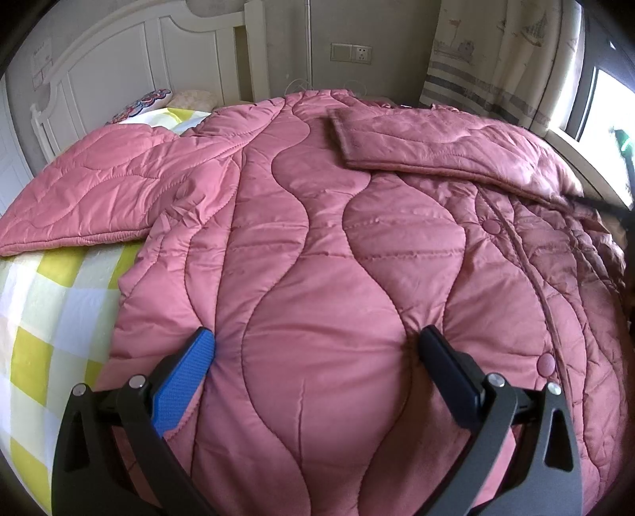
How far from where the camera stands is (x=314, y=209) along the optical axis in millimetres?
128

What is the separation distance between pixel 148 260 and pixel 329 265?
0.303 feet

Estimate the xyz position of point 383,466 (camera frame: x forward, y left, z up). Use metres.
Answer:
(0.063, -0.024, -0.074)

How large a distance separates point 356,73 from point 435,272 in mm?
987

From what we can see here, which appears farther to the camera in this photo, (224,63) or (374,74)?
(374,74)

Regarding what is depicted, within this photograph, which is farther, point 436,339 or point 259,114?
point 259,114

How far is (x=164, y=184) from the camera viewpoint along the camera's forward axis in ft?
0.46

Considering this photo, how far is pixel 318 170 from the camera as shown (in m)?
0.15

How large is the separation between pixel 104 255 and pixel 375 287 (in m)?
0.18

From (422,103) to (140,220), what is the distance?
0.88m

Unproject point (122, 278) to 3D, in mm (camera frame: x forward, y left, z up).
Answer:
(95, 97, -9)

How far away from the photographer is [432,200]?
0.441 ft

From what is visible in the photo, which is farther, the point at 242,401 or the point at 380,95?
the point at 380,95

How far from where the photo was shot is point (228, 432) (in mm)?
71

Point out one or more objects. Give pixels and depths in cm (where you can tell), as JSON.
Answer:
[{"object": "white headboard", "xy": [119, 52]}, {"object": "wall socket", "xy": [353, 52], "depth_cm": 67.8}, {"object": "pink quilted coat", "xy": [318, 246], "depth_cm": 11.5}, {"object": "curtain", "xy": [503, 60]}, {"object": "round snap button", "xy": [547, 363]}]

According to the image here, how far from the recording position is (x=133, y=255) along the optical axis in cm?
13.4

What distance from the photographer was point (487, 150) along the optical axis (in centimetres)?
16.5

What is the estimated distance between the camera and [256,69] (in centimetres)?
68.8
